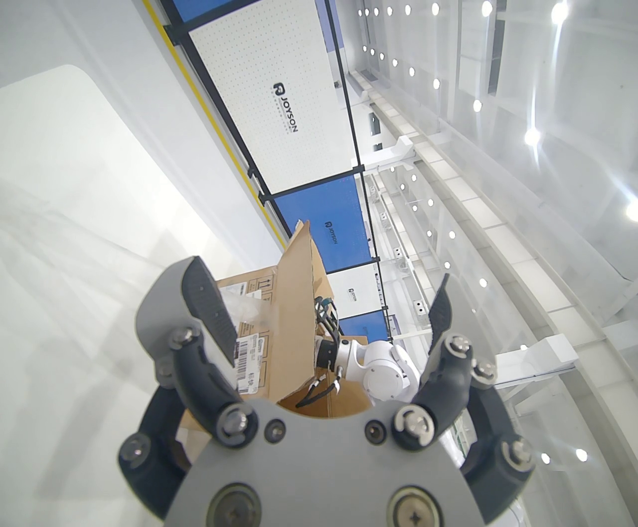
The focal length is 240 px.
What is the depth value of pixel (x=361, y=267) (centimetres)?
Maybe 356.2 centimetres.

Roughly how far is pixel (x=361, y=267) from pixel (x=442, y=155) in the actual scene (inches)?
They're about 175.7 inches apart.

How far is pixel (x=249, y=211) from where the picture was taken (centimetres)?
232.6 centimetres from the camera.

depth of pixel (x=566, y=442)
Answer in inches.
Close to 147.0 inches.

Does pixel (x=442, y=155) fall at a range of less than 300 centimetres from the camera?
no

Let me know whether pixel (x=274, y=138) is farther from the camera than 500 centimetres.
no

